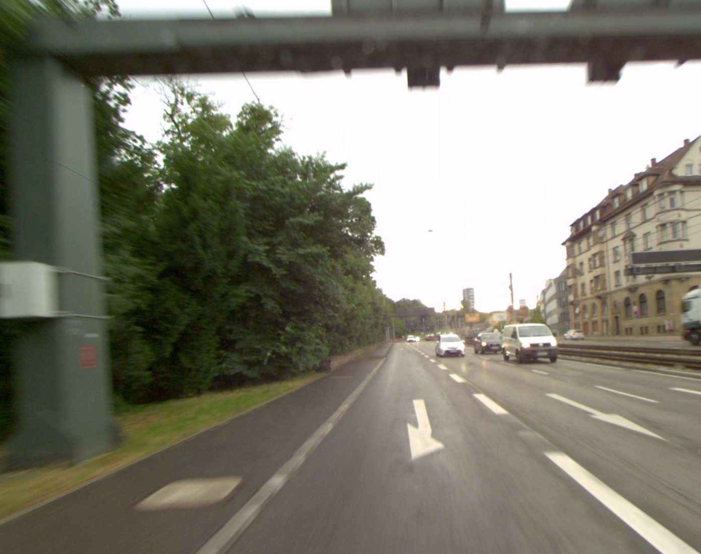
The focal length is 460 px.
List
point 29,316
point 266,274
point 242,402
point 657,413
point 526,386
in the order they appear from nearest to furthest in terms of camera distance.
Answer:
1. point 29,316
2. point 657,413
3. point 242,402
4. point 526,386
5. point 266,274

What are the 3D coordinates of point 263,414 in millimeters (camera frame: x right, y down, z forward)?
(-1828, 3014, 10164)

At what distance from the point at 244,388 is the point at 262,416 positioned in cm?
652

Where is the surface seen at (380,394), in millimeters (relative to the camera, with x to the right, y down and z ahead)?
(903, 3371, 12877)

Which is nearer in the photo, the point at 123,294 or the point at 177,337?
the point at 123,294

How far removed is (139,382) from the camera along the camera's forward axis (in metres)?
11.5

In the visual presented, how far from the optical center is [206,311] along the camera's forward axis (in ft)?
45.8

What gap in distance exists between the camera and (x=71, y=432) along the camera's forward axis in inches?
244

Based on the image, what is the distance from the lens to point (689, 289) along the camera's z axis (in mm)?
43417

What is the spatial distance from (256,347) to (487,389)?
794cm

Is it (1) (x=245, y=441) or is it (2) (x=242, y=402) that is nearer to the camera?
(1) (x=245, y=441)

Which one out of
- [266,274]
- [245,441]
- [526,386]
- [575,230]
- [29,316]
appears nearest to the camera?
[29,316]

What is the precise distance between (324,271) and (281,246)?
3396 mm

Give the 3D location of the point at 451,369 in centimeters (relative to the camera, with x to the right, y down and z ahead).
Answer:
(482, 435, 2083)

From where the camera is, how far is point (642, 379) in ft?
43.9

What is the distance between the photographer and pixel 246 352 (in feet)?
53.1

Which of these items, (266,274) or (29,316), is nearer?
(29,316)

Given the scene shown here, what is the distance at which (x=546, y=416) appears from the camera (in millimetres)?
8381

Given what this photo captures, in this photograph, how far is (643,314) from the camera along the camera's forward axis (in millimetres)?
50150

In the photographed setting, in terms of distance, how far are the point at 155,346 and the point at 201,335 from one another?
4.12 feet

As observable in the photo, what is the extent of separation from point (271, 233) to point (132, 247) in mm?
5369

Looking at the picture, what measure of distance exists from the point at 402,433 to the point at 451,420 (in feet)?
4.74

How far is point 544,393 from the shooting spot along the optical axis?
37.5ft
